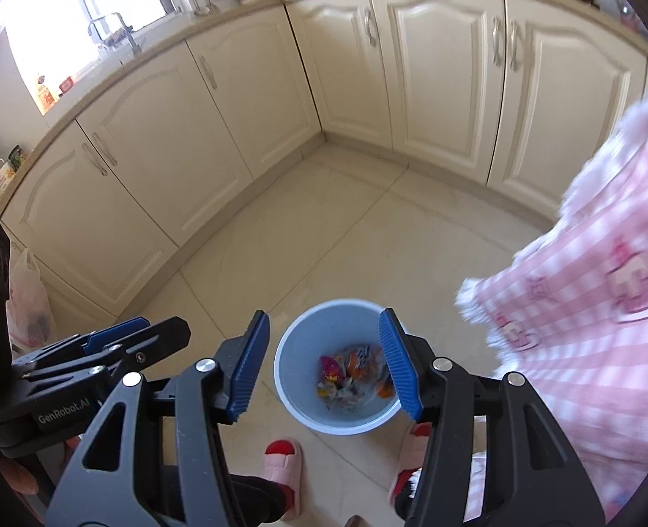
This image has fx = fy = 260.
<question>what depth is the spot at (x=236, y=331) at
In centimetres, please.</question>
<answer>The camera's distance to the spot at (x=236, y=331) comes out to 77.1 centimetres.</answer>
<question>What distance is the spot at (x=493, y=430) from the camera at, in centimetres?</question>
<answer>From the viewpoint of this photo, the spot at (x=493, y=430) is 5.5 centimetres away.</answer>
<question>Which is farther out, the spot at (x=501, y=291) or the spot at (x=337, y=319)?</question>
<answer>Out of the spot at (x=501, y=291) and the spot at (x=337, y=319), the one further from the camera is the spot at (x=337, y=319).</answer>
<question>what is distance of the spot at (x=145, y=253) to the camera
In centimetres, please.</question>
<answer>From the viewpoint of this photo, the spot at (x=145, y=253) is 81.7 centimetres away.</answer>
